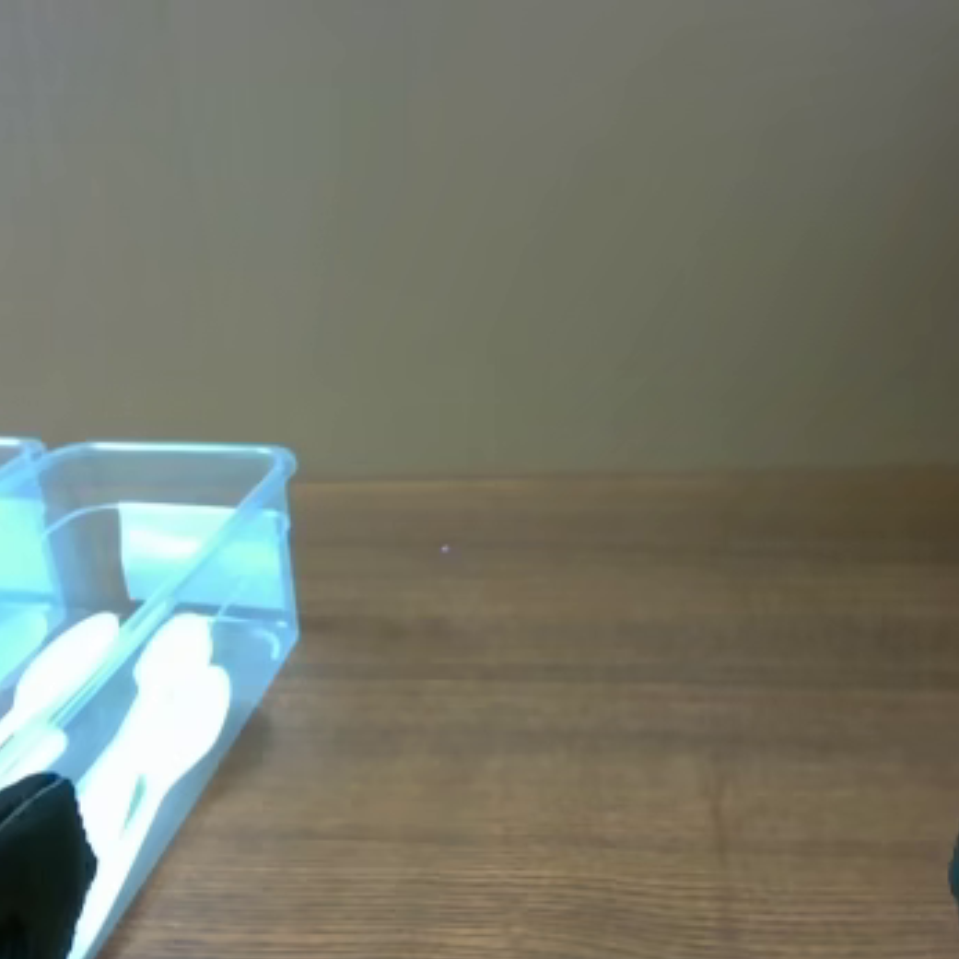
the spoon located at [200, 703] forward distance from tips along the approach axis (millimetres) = 235
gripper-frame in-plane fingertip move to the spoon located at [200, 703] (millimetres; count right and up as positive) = (-137, -166)
